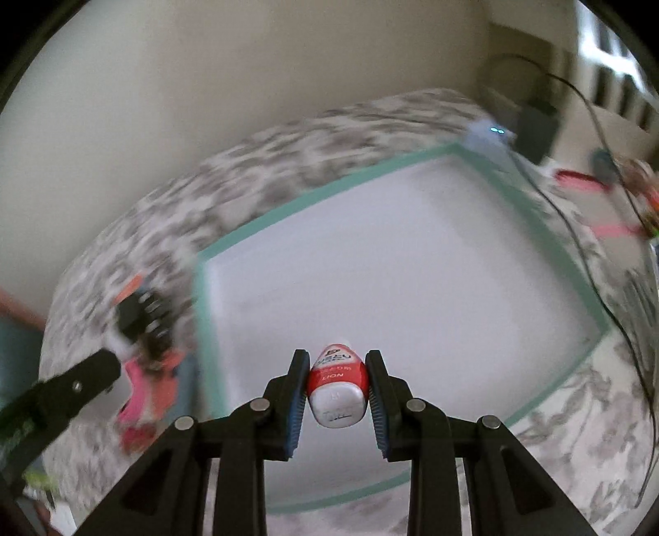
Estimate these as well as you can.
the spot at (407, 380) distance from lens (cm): 16.1
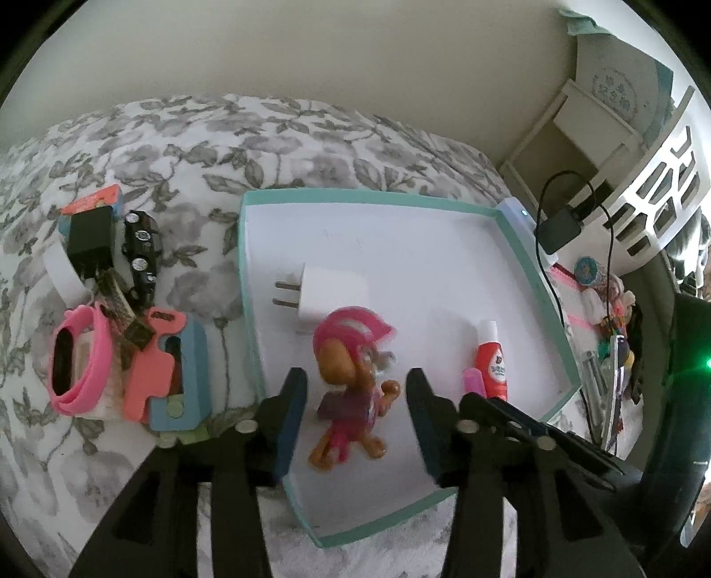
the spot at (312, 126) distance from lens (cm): 29.7
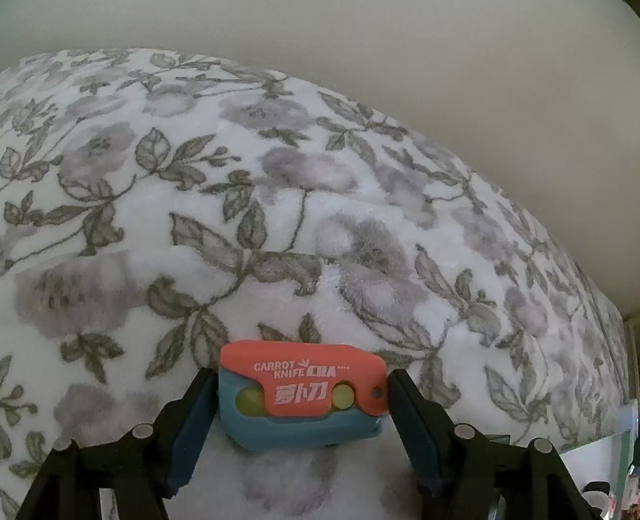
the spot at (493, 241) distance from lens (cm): 23.1
